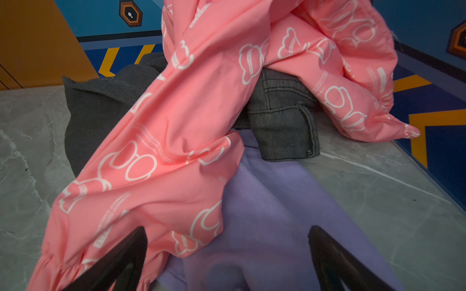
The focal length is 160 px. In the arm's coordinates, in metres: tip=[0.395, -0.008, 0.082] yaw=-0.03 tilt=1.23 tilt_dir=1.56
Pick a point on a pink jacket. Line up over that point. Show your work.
Pink jacket: pixel (192, 131)
Where the gripper would land: (228, 250)
Error right in the picture ≈ -0.025 m
Error up in the picture ≈ 0.064 m
Picture right, in the arm's axes = (cos(yaw), sin(yaw)) = (cos(-0.03), sin(-0.03)) = (1.000, -0.030)
Picture up, in the arm's axes = (-sin(yaw), cos(yaw)) = (0.030, 1.000)
Move = error right × picture right + error up × picture up = -0.025 × (1.000, -0.030) + 0.064 × (0.030, 1.000) = (-0.023, 0.065) m
Target = tip + move = (0.395, -0.008) + (-0.023, 0.065) = (0.372, 0.057) m
Distance to move = √((-0.023)² + 0.065²) = 0.069 m
Lined up already (within 0.02 m)? 0.069 ≥ 0.02, so no
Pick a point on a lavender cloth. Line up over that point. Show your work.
Lavender cloth: pixel (277, 211)
Where the gripper would land: (228, 250)
Error right in the picture ≈ 0.041 m
Error up in the picture ≈ 0.025 m
Picture right, in the arm's axes = (cos(yaw), sin(yaw)) = (cos(-0.03), sin(-0.03)) = (1.000, -0.030)
Picture up, in the arm's axes = (-sin(yaw), cos(yaw)) = (0.030, 1.000)
Move = error right × picture right + error up × picture up = 0.041 × (1.000, -0.030) + 0.025 × (0.030, 1.000) = (0.042, 0.024) m
Target = tip + move = (0.395, -0.008) + (0.042, 0.024) = (0.437, 0.016) m
Distance to move = √(0.042² + 0.024²) = 0.048 m
Lined up already (within 0.02 m)? 0.048 ≥ 0.02, so no
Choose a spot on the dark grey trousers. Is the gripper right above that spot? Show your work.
Dark grey trousers: pixel (282, 118)
Where the gripper would land: (228, 250)
Error right in the picture ≈ 0.055 m
Error up in the picture ≈ 0.095 m
Picture right, in the arm's axes = (cos(yaw), sin(yaw)) = (cos(-0.03), sin(-0.03)) = (1.000, -0.030)
Picture up, in the arm's axes = (-sin(yaw), cos(yaw)) = (0.030, 1.000)
Move = error right × picture right + error up × picture up = 0.055 × (1.000, -0.030) + 0.095 × (0.030, 1.000) = (0.058, 0.093) m
Target = tip + move = (0.395, -0.008) + (0.058, 0.093) = (0.453, 0.085) m
Distance to move = √(0.058² + 0.093²) = 0.110 m
Lined up (within 0.02 m)? 0.110 ≥ 0.02, so no
